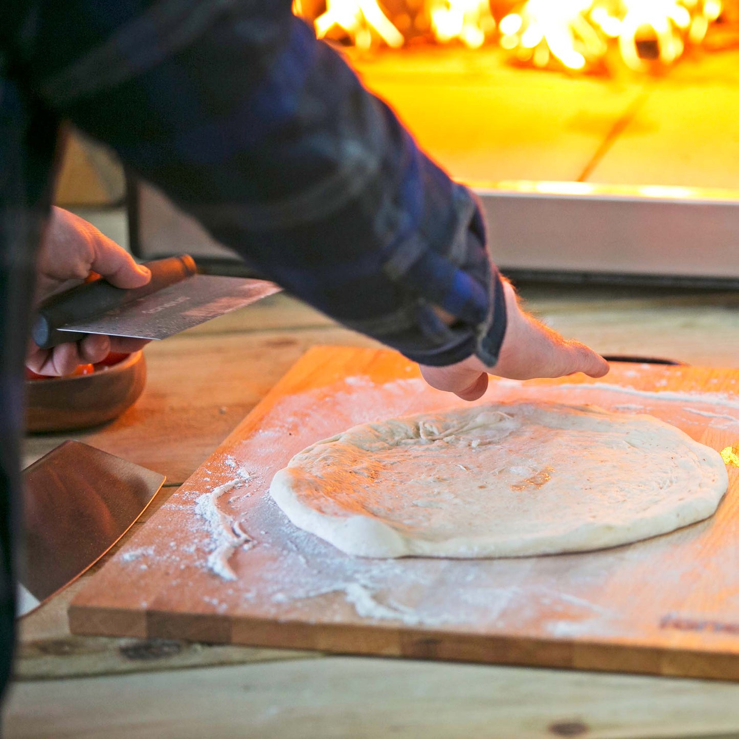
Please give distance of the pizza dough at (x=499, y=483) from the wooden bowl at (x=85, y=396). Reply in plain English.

About 29.4 cm, straight-line.

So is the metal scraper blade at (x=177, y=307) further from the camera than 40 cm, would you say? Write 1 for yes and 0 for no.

1

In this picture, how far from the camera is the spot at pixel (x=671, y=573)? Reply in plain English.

The camera is 69.1 cm from the spot at pixel (x=671, y=573).

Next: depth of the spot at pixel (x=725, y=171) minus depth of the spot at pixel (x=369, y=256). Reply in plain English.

The spot at pixel (x=725, y=171) is farther by 55.8 cm.

